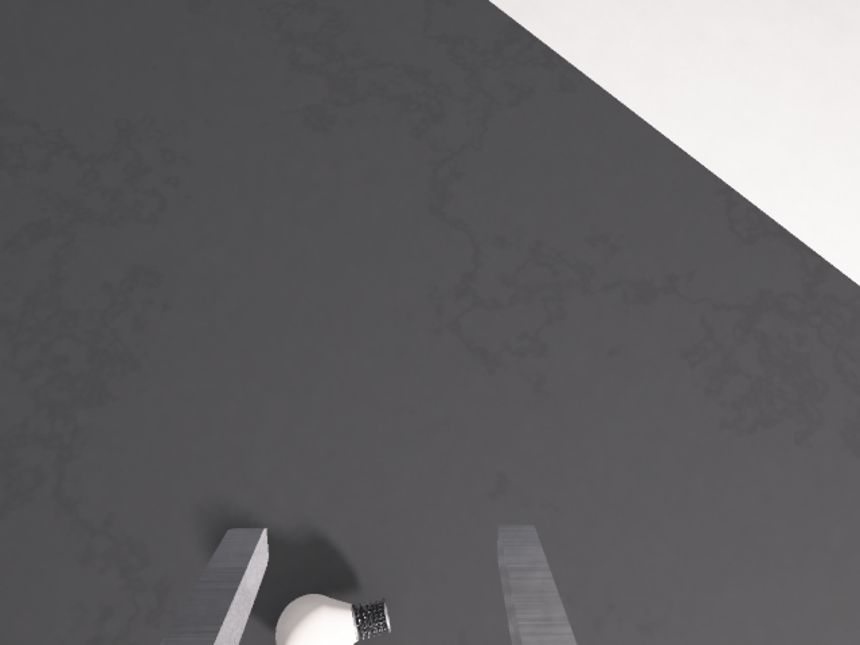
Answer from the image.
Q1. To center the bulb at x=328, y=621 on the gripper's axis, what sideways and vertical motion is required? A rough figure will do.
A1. 2 centimeters to the left / 8 centimeters down.

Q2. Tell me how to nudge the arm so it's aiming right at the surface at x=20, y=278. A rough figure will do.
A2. 17 centimeters to the left / 2 centimeters up.

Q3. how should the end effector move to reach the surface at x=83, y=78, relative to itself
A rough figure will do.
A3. 17 centimeters to the left / 10 centimeters up / 25 centimeters forward.

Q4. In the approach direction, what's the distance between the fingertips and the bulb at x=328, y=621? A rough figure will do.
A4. ~8 centimeters.

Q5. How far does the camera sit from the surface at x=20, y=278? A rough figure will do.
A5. ~29 centimeters.

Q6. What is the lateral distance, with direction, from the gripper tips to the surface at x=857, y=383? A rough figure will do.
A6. 20 centimeters to the right.

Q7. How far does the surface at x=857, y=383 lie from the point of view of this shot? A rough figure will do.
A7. ~29 centimeters.

